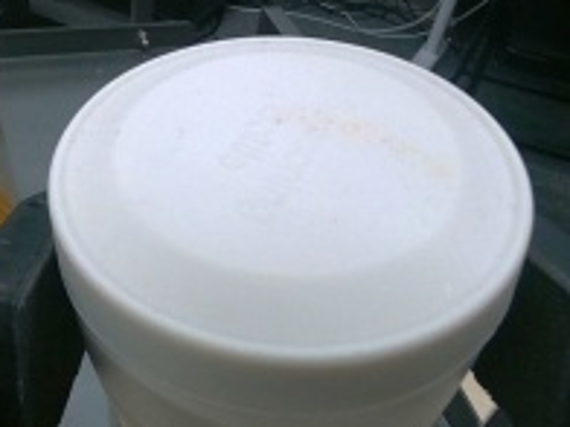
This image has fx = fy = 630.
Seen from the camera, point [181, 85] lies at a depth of three inches.
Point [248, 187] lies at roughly three inches from the camera.
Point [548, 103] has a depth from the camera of eighty-seven inches.
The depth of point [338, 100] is three inches.
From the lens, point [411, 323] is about two inches away.
